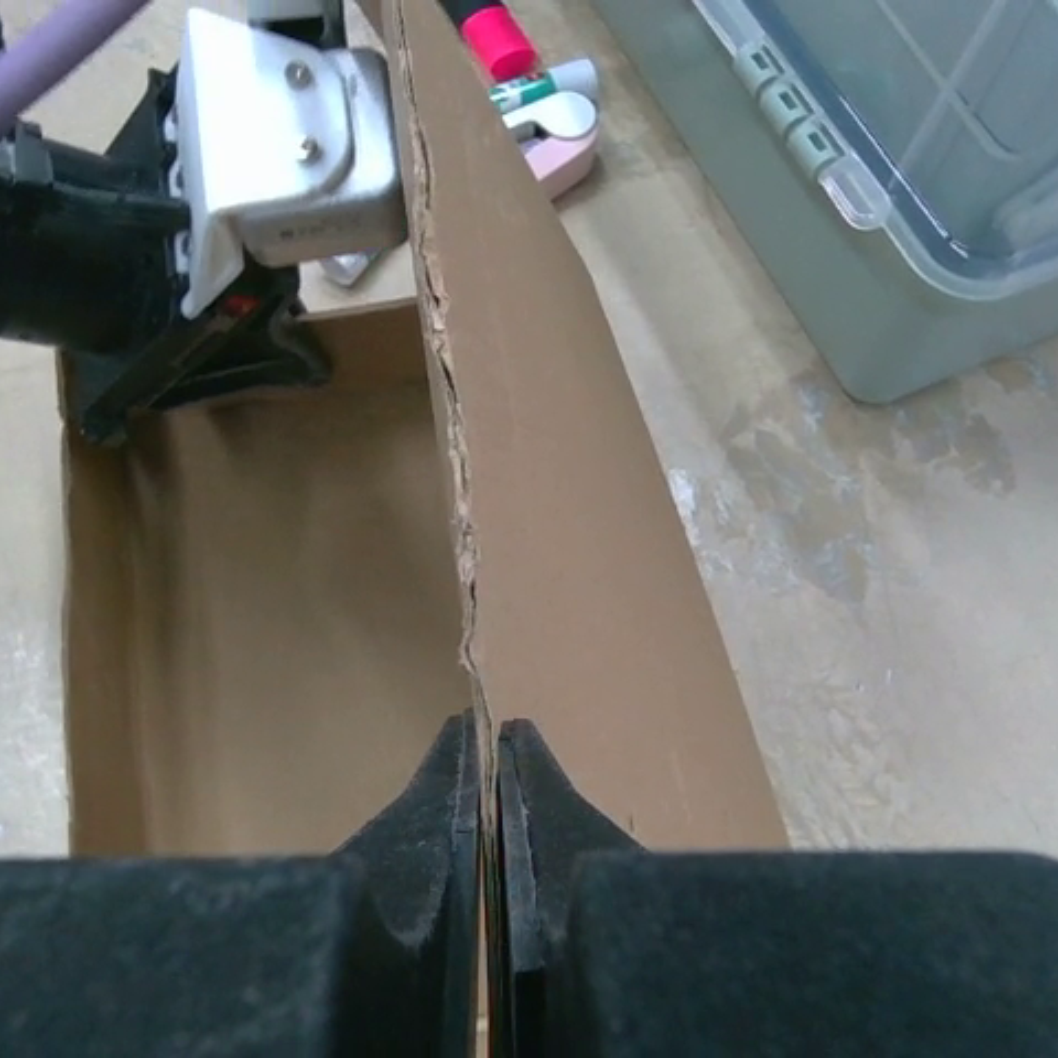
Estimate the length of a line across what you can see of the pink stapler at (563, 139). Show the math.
Physical size ~ 4.0 cm
Edge pixels: (541, 99), (584, 176)
Apparent size = sqrt((584 - 541)**2 + (176 - 99)**2) = 88 px
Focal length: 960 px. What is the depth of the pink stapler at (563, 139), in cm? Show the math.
Distance from the camera = focal length * physical size / apparent size = 960 * 4.0 / 88 = 43.6 cm
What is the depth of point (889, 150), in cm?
31.1
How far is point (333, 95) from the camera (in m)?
0.21
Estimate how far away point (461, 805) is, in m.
0.11
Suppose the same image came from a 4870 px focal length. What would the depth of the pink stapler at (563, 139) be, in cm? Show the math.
Distance from the camera = focal length * physical size / apparent size = 4870 * 4.0 / 88 = 221.4 cm
